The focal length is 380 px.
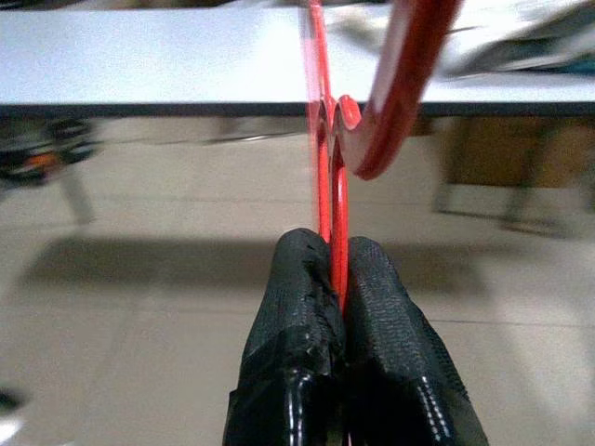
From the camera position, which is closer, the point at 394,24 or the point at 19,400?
the point at 394,24

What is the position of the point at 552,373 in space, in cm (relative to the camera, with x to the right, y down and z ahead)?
(56.7, 34.4, 83.2)

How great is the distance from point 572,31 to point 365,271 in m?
0.491

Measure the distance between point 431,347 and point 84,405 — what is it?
97.0 centimetres

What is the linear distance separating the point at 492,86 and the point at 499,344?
678 mm

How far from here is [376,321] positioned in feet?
0.203

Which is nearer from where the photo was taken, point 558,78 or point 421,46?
point 421,46

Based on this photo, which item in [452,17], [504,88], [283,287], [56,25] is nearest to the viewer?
[452,17]

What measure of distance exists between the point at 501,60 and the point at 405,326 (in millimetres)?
486

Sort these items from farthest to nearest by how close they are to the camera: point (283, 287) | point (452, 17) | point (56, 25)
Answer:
point (56, 25) → point (283, 287) → point (452, 17)

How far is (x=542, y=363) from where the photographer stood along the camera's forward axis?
85.1 cm

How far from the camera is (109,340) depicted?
0.928 m

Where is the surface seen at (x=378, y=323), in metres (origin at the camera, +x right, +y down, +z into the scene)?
(0.013, 0.017, 0.062)

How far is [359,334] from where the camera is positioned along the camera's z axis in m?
0.062

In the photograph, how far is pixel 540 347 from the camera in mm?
881

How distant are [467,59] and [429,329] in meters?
0.463

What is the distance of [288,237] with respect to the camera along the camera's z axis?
0.085 metres

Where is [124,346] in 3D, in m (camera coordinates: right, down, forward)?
(-0.414, 0.309, 0.913)

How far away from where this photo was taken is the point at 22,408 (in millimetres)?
820

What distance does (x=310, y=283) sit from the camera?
0.224 feet

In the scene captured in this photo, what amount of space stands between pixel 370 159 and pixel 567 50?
0.498 m

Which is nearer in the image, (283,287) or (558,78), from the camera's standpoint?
(283,287)

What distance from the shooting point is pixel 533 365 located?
0.848 meters
